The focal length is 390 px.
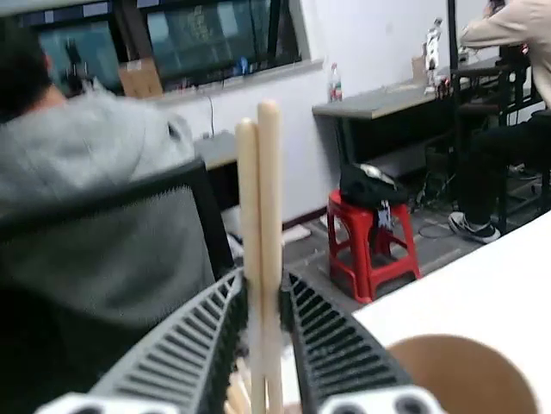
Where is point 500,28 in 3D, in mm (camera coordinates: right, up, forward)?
(837, 664, 1450)

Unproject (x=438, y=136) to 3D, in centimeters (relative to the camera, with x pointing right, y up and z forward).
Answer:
(103.1, 44.6, 247.5)

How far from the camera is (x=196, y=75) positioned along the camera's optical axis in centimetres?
224.4

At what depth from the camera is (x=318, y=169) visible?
2453 millimetres

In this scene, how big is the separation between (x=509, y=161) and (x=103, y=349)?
1.752 m

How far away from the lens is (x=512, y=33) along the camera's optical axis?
4.698 feet

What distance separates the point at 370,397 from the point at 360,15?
2.585 metres

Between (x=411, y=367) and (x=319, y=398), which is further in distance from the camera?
(x=411, y=367)

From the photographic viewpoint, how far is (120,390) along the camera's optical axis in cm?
8.0

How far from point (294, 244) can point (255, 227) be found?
2236 millimetres

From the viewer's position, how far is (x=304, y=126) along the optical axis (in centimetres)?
234.0

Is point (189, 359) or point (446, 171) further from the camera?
point (446, 171)

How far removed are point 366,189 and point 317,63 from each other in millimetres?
1081

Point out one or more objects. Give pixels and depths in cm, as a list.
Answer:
- paper cups (465, 371): 19.8 cm

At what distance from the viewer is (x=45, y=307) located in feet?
2.090

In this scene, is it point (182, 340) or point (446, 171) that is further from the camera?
point (446, 171)

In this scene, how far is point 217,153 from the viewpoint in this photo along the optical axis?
1.792m

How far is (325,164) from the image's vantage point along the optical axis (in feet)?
8.074
